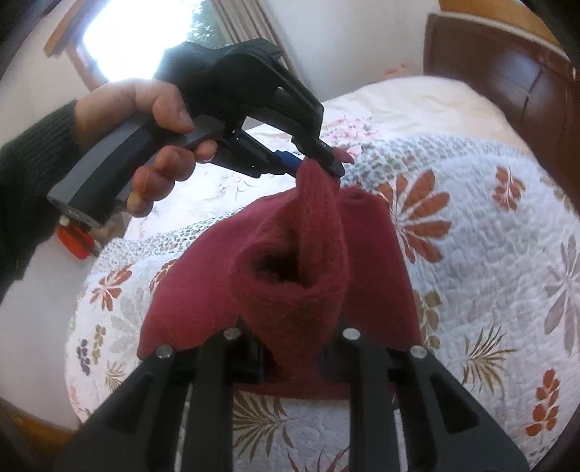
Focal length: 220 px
Taking depth into account, the surface at (254,371) and the surface at (279,335) are 17 mm apart.
The surface at (332,406) lies at roughly 151 mm from the camera.
In camera coordinates, the surface at (180,134) has a depth of 110 mm.
Ranking the surface at (254,371) and the surface at (410,142) by depth, the farther comes out as the surface at (410,142).
The segment joining the surface at (380,175) and the surface at (226,64) has a length of 284 mm.
Of the surface at (226,64) and the surface at (380,175), the one in front from the camera's view is the surface at (226,64).
From where the picture was taken, the surface at (279,335) is about 79 mm away.
